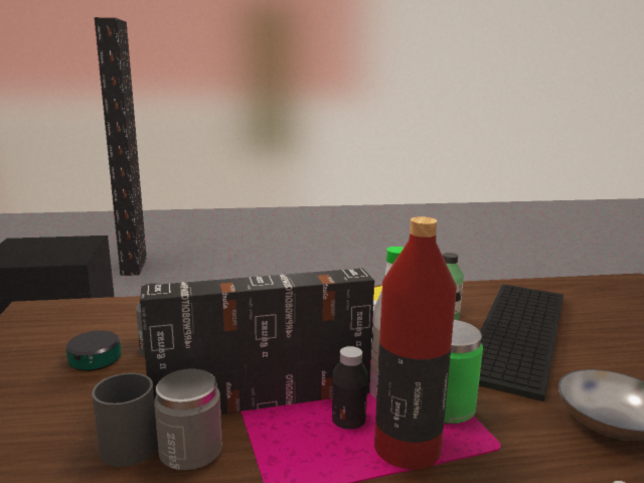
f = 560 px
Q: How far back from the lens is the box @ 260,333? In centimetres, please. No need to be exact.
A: 79 centimeters
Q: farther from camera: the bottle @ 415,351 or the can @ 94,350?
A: The can
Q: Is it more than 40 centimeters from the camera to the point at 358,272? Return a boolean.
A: True
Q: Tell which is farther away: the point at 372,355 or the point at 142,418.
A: The point at 372,355
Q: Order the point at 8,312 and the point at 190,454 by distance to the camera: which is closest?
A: The point at 190,454
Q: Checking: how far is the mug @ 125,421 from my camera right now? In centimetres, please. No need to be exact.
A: 69 centimeters
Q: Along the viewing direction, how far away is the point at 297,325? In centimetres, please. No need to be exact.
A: 80 centimeters
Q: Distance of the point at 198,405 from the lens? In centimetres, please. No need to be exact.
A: 68 centimeters
